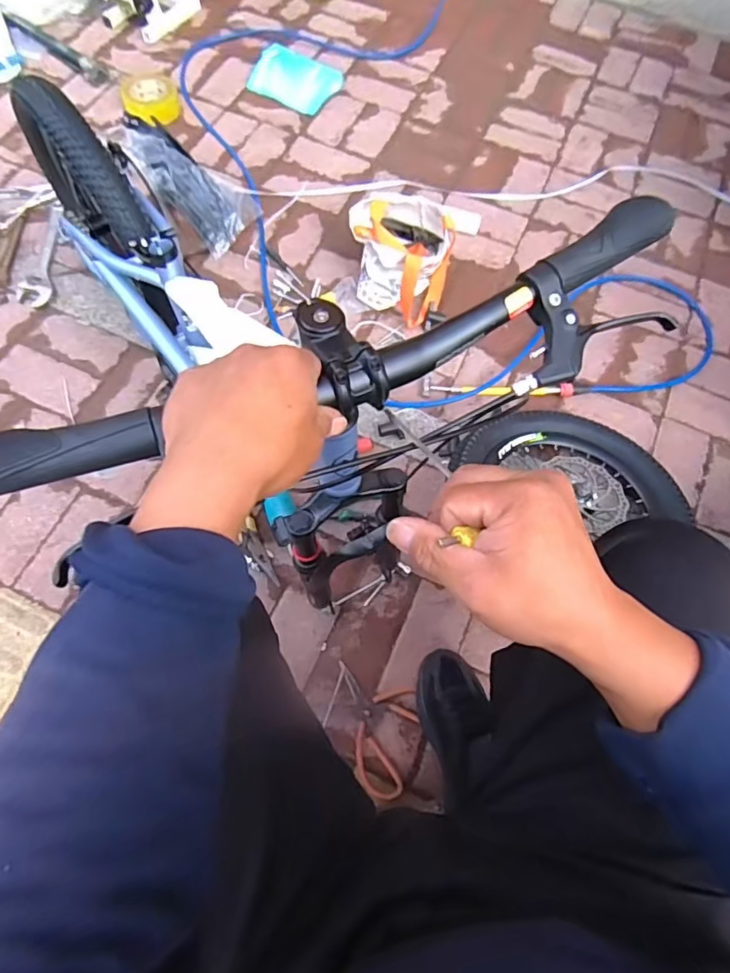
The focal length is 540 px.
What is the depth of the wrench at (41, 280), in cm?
113.6
